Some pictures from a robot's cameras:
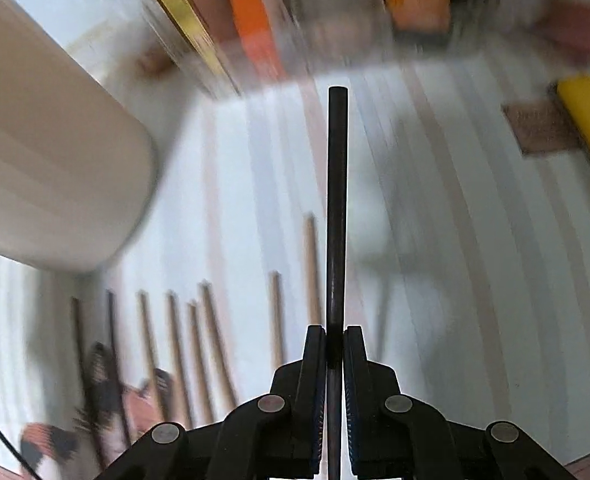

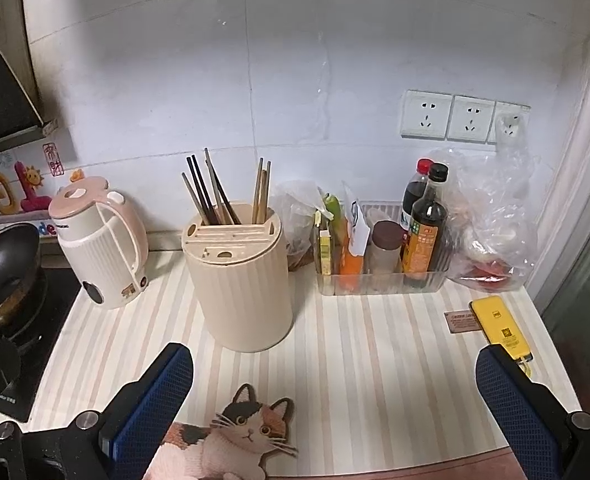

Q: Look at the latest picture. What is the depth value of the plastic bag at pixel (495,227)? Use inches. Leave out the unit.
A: 20.1
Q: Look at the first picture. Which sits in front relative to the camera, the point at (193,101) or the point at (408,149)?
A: point at (408,149)
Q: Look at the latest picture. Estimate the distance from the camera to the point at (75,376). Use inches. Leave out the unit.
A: 18.8
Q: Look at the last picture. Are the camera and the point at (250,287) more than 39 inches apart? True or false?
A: false
